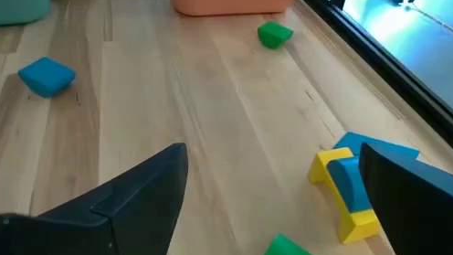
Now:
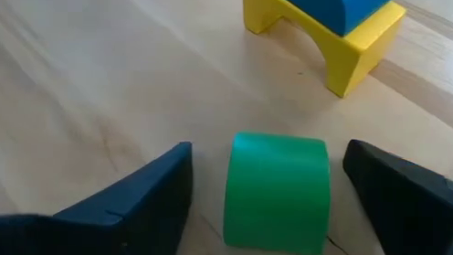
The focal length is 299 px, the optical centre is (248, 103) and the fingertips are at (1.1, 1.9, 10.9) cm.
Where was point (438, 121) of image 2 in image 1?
out of view
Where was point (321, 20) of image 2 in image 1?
[344, 199]
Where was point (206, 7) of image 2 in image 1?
[292, 154]
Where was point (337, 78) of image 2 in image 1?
[343, 232]
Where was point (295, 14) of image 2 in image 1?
[333, 188]
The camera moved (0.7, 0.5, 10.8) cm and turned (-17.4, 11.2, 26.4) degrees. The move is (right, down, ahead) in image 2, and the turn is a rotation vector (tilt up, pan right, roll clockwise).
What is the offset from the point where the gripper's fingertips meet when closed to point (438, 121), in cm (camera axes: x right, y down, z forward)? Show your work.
In image 1: out of view, so can't triangulate
Depth by eye ≈ 11.1 cm
Right of the camera = (x - centre x) · depth / focal length = (438 - 248) · 11.1 / 299 = 7.1 cm
Down from the camera = (y - centre y) · depth / focal length = (121 - 103) · 11.1 / 299 = 0.7 cm
From the fingertips = (right, down, depth) - fingertips = (7.1, 0.7, 11.1) - (1.1, 1.9, 10.9) = (6.0, -1.2, 0.2) cm
If I closed now, would that point be between the fingertips? no
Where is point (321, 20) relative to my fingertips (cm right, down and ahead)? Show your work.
In image 1: (344, 199)
Lens distortion: small
Corrected for the turn = (344, 199) rotated by (17.4, -11.2, -26.4) degrees = (292, 70)
Shift in y = 70 - 20 = 50 px
Pixels from centre = 70 - 103 = -33 px
Depth = (focal length · move down - pixels from centre · move ahead) / shift = (299 · 0.5 - (-33) · 10.8) / 50 = (149.5 - (-356.4)) / 50 = 505.9 / 50 = 10.1 cm
Right of the camera = (x - centre x) · depth / focal length = (321 - 248) · 10.1 / 299 = 2.5 cm
Down from the camera = (y - centre y) · depth / focal length = (20 - 103) · 10.1 / 299 = -2.8 cm
From the fingertips = (right, down, depth) - fingertips = (2.5, -2.8, 10.1) - (1.1, 1.9, 10.9) = (1.4, -4.7, -0.8) cm
If I closed now, would that point be between the fingertips? no
